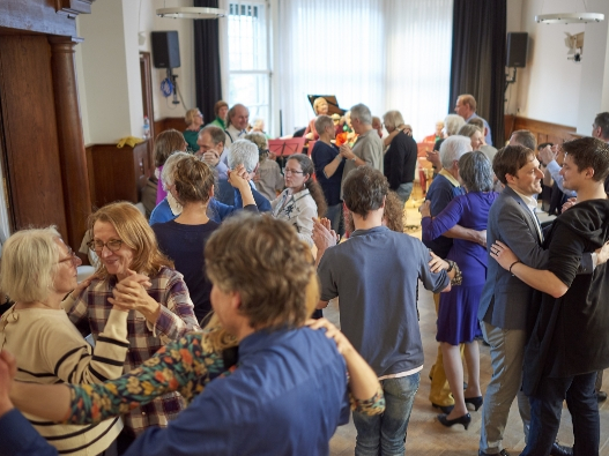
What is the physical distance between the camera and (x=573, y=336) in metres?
2.37

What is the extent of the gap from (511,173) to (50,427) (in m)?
1.93

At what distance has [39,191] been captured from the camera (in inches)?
173

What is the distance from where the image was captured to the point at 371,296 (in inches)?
81.5

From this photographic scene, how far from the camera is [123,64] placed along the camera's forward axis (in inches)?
239

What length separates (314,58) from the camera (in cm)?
1002

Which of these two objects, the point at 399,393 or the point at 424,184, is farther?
the point at 424,184

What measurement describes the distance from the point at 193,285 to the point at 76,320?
55cm

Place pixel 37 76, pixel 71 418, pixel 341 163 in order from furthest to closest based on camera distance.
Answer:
pixel 341 163, pixel 37 76, pixel 71 418

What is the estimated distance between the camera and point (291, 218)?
11.1ft

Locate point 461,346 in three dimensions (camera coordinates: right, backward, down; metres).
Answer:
(0.96, -3.62, 0.73)

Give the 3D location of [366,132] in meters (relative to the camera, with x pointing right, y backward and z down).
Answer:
(0.55, -5.23, -0.84)

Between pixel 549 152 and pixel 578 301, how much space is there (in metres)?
2.04

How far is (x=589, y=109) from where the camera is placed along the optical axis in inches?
268

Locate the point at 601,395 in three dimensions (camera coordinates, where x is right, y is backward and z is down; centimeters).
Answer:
(168, -333, 95)

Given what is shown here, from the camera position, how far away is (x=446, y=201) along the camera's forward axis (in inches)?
125

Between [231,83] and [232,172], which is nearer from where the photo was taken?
[232,172]

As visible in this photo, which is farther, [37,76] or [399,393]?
[37,76]

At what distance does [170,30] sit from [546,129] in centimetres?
543

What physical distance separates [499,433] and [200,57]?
755 centimetres

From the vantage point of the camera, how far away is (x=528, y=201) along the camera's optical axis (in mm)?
2506

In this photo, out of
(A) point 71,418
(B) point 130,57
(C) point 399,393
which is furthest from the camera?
(B) point 130,57

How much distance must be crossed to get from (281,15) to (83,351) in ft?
29.3
